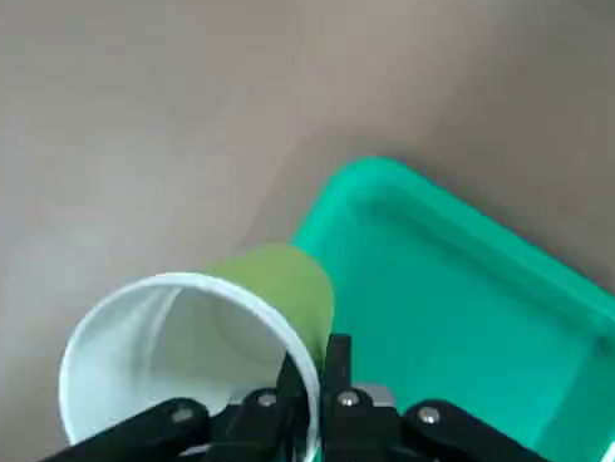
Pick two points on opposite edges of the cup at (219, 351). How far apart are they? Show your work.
True size ≈ 6.3 cm
Edge pixels: (77, 325), (316, 369)
Size in pixels = √((316 − 77)² + (369 − 325)²) = 243 px
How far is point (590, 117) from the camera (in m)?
0.34
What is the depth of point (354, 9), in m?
0.33
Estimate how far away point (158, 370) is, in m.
0.16
